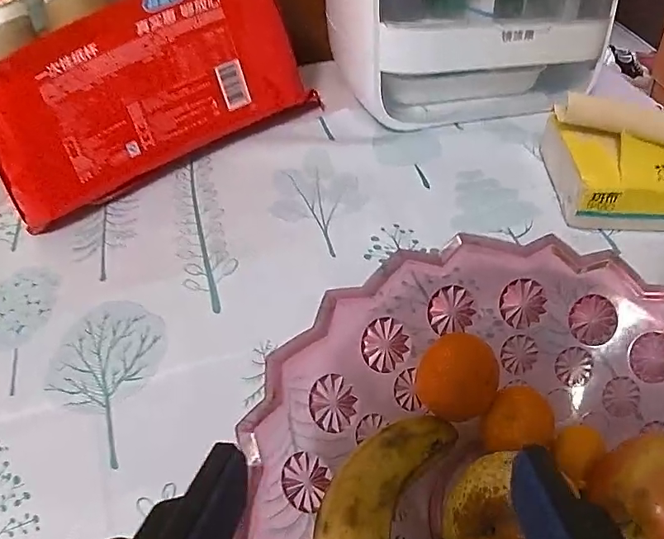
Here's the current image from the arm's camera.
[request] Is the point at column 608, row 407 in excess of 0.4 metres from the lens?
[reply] no
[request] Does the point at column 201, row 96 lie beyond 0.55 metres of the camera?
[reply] no
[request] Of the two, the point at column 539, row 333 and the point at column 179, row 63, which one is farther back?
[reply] the point at column 179, row 63
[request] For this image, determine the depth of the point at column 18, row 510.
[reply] roughly 0.255 metres
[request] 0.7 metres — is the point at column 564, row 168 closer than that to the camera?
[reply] yes
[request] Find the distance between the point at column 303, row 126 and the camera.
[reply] roughly 0.474 metres
